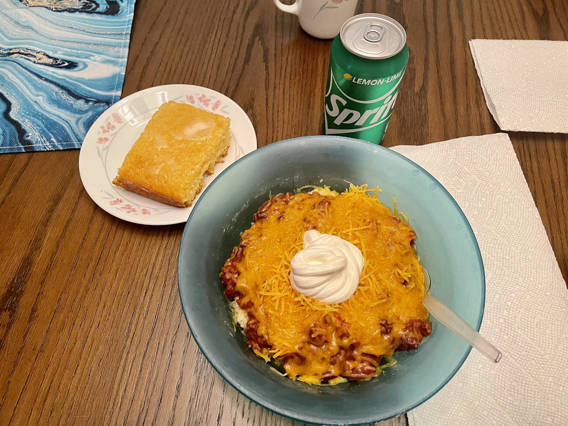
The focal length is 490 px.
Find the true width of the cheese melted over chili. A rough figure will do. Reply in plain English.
Somewhere near 16 cm.
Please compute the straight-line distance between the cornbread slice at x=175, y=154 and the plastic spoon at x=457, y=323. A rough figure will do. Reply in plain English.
I'd say 29 cm.
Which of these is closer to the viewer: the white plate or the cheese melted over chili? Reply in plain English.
the cheese melted over chili
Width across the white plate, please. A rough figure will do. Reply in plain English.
Something like 17 cm.
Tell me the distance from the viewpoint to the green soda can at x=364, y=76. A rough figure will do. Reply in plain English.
Somewhere near 39 cm.
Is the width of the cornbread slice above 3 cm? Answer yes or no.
Yes.
